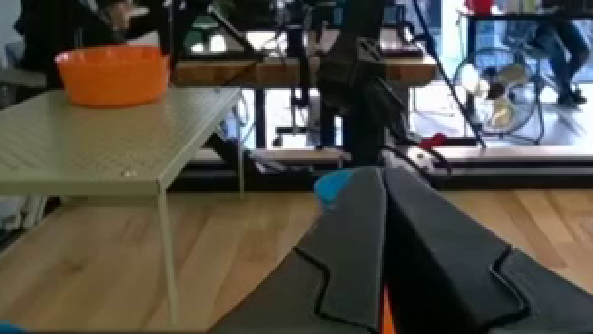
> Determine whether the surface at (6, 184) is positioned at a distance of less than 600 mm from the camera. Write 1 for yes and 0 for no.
1
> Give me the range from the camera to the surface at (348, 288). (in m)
0.068 m.
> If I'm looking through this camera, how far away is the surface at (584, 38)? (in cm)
Roughly 379.2 cm from the viewpoint.
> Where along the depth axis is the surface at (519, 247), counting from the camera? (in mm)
Roughly 616 mm from the viewpoint.
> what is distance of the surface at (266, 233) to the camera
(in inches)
26.5 in, roughly.
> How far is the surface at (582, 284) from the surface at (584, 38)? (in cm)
My estimate is 371.3 cm.
